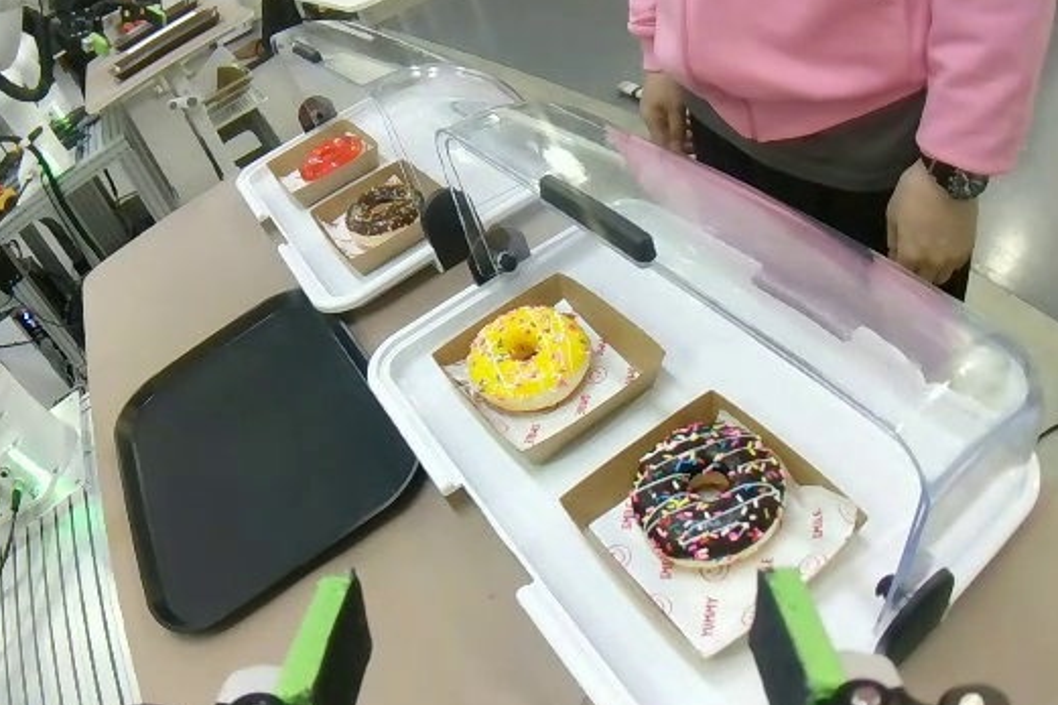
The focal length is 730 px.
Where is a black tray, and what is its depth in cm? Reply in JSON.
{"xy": [260, 452], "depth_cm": 61.0}
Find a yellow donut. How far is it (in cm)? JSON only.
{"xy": [526, 360], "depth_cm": 56.1}
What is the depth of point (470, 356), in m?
0.57
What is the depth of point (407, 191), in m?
0.79
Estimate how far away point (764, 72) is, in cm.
56.4
